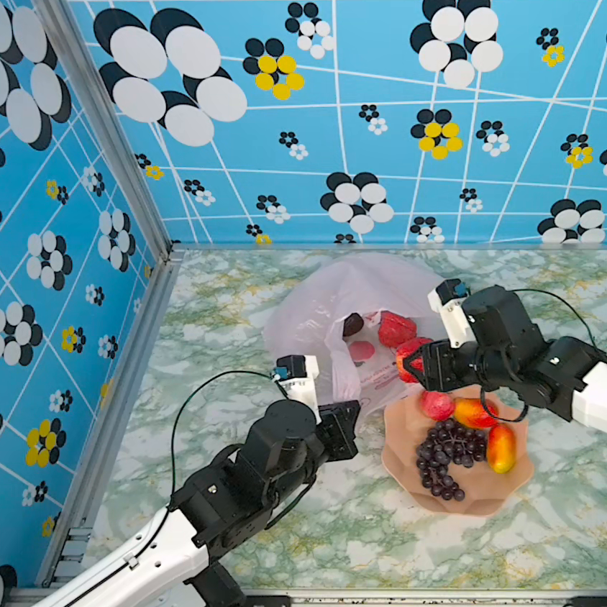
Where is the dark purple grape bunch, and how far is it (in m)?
(441, 448), 0.864 m
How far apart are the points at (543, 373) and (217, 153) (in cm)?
81.7
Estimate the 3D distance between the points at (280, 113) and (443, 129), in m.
0.318
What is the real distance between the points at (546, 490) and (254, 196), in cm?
83.1
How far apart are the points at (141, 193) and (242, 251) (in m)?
0.242
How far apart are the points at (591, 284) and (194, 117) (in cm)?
89.0
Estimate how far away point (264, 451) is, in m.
0.543
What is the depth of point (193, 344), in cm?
106.6
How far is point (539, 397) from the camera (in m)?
0.567
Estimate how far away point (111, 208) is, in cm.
106.1
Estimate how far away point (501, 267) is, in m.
1.199
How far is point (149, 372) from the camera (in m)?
1.028
